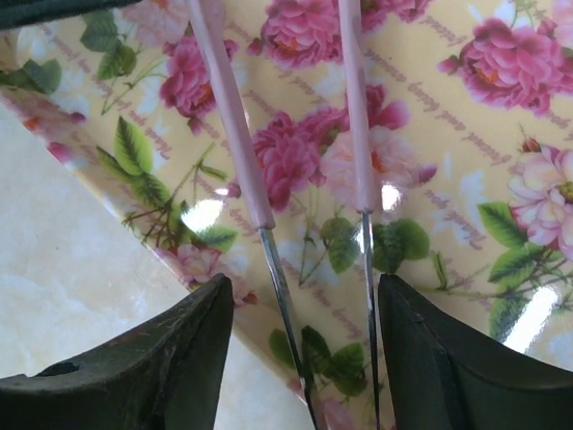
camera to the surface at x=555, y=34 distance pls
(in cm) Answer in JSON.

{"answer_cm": 14.0}

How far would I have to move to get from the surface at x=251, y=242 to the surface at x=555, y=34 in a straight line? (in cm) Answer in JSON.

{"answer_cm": 12.5}

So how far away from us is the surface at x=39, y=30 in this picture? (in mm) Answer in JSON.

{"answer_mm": 199}

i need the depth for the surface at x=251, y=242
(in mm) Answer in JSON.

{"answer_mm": 167}

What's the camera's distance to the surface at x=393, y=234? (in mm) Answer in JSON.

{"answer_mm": 151}

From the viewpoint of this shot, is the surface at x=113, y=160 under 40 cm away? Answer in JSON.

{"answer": true}

